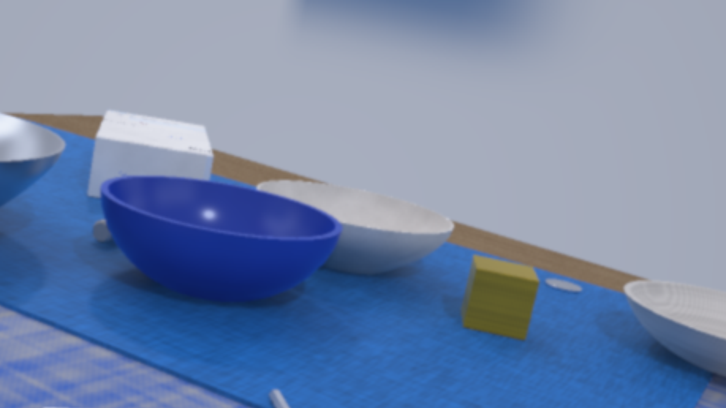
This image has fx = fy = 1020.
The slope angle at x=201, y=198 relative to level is 72 deg.
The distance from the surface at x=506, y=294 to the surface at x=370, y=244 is 0.071 metres.
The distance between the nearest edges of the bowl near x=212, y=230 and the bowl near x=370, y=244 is 0.007 metres.
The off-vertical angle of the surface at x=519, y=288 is 0 deg.
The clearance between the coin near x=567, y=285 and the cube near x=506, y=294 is 0.092 metres.
